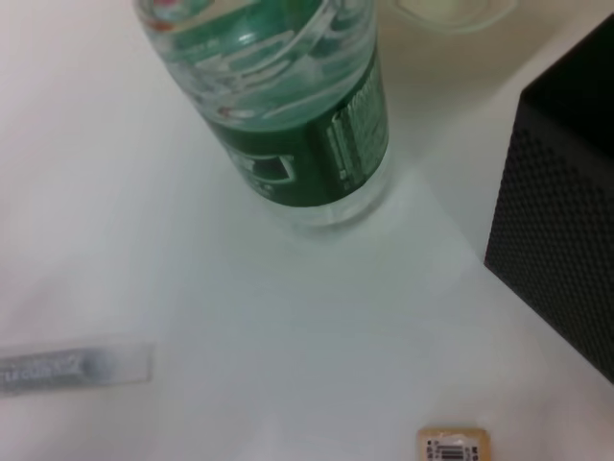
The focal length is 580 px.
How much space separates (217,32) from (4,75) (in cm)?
21.9

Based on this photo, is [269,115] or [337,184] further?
[337,184]

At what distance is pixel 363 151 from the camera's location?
18.8 centimetres

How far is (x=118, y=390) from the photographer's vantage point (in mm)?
227

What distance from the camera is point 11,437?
22.8cm

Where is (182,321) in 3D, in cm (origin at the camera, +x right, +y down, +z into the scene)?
(-5.2, 3.6, 23.2)

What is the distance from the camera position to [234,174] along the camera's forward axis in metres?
0.252

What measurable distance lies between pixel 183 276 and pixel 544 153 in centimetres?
15.7

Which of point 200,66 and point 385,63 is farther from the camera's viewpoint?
point 385,63

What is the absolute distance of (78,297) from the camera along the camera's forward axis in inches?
9.62

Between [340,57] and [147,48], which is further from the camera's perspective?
[147,48]

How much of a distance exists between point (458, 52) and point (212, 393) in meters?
0.174

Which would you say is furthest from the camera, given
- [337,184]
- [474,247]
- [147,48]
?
[147,48]

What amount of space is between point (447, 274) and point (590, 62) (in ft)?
0.370

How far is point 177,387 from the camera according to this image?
0.730 feet

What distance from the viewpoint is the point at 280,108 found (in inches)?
5.99

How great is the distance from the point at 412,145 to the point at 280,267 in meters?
0.074

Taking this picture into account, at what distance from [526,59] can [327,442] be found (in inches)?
6.80

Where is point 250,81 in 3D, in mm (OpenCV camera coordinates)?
(-15, -37, 142)

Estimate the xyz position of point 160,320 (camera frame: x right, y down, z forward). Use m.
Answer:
(-0.061, 0.035, 0.234)

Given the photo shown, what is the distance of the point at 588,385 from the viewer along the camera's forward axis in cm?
19.6

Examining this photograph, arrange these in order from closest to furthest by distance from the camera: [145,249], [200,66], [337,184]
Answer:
[200,66] → [337,184] → [145,249]

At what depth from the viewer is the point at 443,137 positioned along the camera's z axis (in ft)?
0.783
